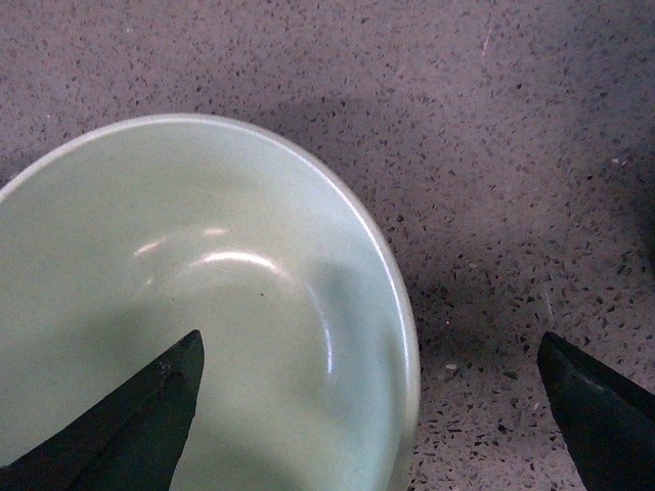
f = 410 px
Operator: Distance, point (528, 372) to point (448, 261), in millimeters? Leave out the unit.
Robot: 44
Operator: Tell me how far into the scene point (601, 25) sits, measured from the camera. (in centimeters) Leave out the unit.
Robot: 15.4
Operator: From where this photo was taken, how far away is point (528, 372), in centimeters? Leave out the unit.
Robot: 13.0
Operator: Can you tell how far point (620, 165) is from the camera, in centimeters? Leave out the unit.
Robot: 14.1
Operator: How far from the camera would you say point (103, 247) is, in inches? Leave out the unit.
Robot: 5.2
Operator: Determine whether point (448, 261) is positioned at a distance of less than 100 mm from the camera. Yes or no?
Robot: No.
